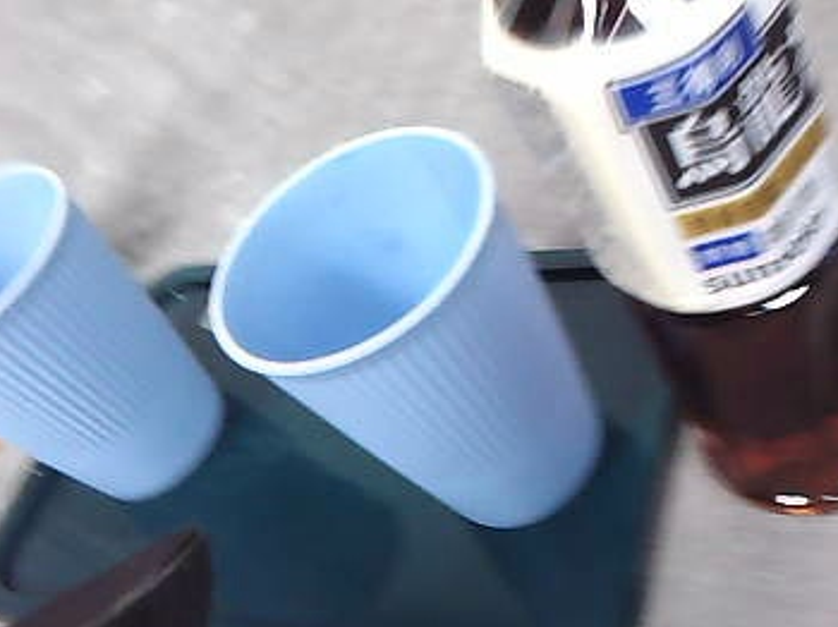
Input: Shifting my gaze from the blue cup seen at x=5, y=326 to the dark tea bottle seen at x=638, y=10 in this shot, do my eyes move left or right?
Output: right
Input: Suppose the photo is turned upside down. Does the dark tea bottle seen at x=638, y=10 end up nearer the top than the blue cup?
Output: no
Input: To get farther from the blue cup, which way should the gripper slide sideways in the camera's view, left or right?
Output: right
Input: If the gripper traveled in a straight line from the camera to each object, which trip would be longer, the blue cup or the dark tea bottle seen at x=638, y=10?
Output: the blue cup
